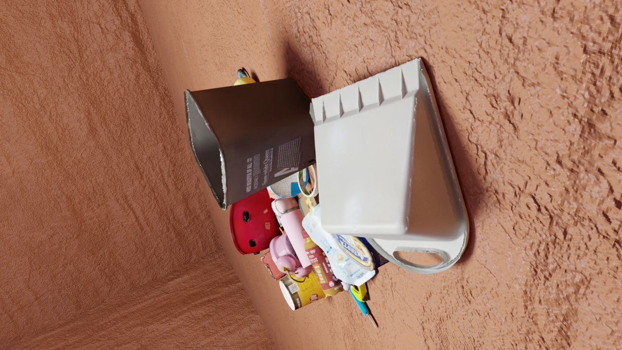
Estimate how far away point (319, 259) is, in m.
1.086
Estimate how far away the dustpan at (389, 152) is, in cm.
62.8
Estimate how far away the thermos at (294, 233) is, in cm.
118.0
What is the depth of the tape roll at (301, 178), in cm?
99.1
